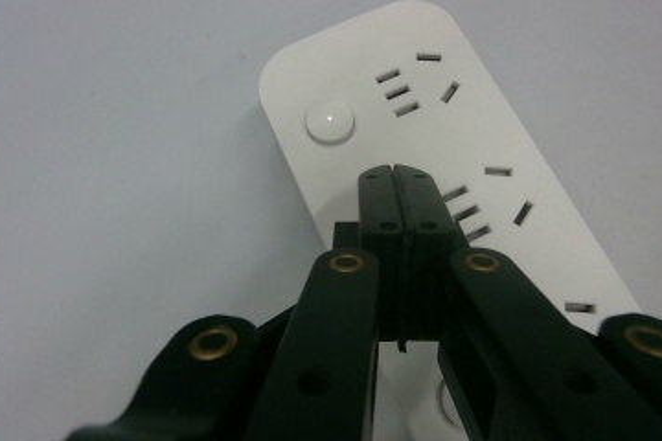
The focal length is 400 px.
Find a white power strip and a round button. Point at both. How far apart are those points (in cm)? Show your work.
White power strip: pixel (381, 96), depth ≈ 12.0 cm
Round button: pixel (330, 122), depth ≈ 11.7 cm
Offset across the image ≈ 1.8 cm
Depth offset = 12.0 - 11.7 = 0.3 cm
Total distance = √(offset across the image² + depth offset²) = √(1.8² + 0.3²) = 1.8 cm
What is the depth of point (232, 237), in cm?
14.1
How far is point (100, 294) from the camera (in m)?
0.137
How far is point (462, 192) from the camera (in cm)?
11.4
